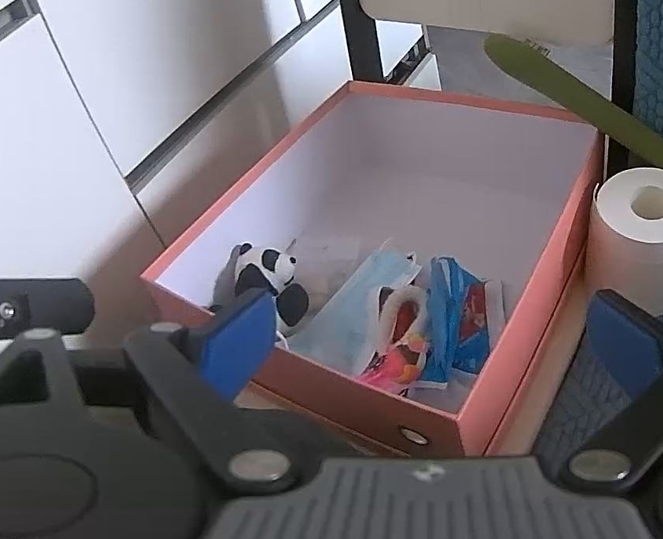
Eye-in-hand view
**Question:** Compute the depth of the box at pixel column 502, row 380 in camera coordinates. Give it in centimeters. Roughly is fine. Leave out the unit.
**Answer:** 40

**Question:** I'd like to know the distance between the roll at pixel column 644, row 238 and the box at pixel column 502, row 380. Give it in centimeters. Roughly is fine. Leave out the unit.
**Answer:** 15

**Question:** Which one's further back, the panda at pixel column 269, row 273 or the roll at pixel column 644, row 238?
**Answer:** panda

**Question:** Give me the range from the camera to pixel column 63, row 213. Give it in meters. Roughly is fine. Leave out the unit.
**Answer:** 0.58

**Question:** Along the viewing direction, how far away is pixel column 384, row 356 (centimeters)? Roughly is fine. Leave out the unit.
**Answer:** 44

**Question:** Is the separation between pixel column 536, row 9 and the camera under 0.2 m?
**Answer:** no

